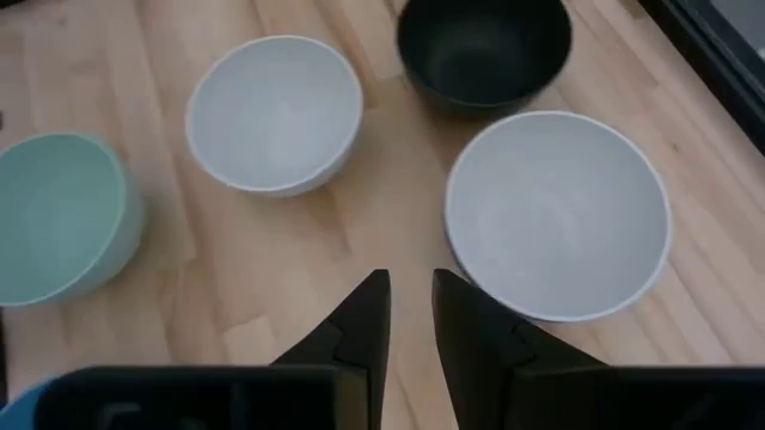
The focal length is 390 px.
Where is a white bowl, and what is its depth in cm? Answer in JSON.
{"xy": [558, 216], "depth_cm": 31.6}
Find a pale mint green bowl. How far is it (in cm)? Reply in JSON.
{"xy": [69, 198], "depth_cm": 37.0}
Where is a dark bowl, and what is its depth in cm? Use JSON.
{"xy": [484, 48], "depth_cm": 38.9}
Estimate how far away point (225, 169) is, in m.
0.336
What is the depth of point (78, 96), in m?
0.438
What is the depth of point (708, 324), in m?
0.319
